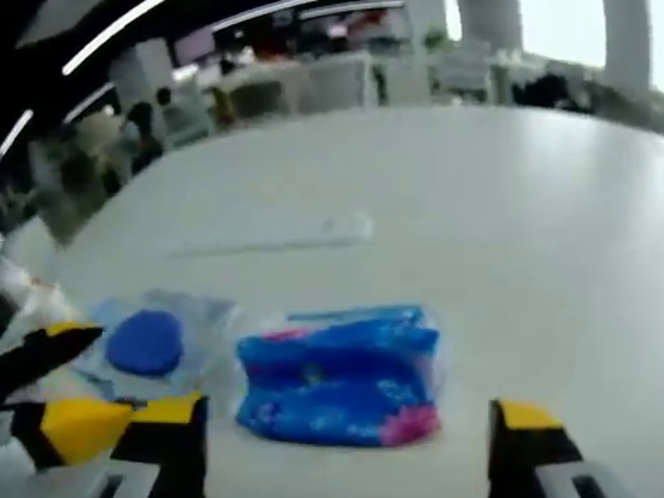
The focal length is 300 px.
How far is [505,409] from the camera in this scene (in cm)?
7.8

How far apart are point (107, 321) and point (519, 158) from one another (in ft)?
2.093

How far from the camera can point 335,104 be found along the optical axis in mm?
1493

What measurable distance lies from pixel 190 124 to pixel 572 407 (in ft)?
9.712

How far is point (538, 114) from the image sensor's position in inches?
24.61

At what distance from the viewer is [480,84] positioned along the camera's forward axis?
231.8 centimetres

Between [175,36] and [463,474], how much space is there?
644.4cm

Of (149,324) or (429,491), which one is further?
(149,324)

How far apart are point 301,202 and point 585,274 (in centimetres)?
35.4

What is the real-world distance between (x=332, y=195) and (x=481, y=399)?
314 mm

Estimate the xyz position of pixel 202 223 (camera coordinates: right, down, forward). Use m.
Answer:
(-0.196, -0.041, 0.427)

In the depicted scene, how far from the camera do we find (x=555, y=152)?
428mm

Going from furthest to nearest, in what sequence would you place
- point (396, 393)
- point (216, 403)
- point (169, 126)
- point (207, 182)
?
point (169, 126), point (207, 182), point (216, 403), point (396, 393)

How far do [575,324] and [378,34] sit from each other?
5.582m

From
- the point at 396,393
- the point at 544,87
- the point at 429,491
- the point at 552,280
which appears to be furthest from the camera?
the point at 544,87

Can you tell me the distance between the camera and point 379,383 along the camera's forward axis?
0.175m

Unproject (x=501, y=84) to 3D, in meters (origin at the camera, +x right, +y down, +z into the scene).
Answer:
(1.562, -1.584, 2.208)

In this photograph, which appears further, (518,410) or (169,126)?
(169,126)

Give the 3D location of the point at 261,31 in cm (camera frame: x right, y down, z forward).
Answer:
(-72.4, -222.2, 243.7)

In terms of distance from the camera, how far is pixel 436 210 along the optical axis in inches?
13.24

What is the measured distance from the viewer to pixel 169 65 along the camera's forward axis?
4.184 meters

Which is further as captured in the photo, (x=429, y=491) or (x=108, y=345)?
(x=108, y=345)

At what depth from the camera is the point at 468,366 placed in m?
0.184
